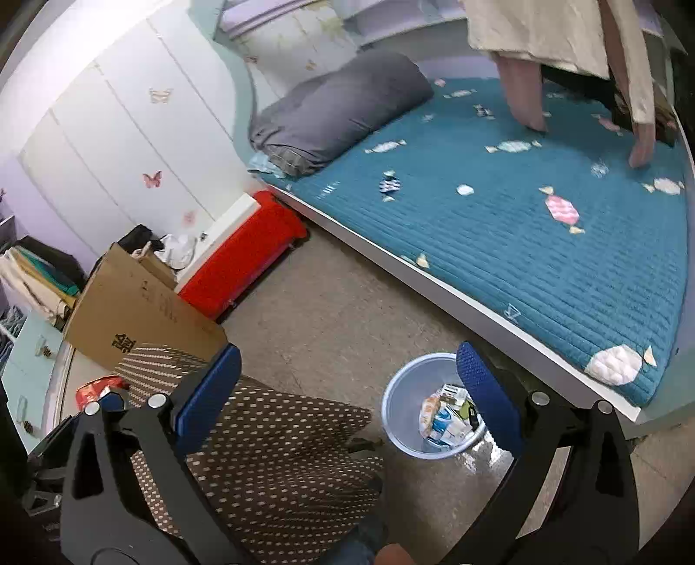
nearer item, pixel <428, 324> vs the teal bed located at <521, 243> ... The teal bed located at <521, 243>
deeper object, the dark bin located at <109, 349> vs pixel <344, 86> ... Not in this picture
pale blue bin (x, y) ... <402, 402>
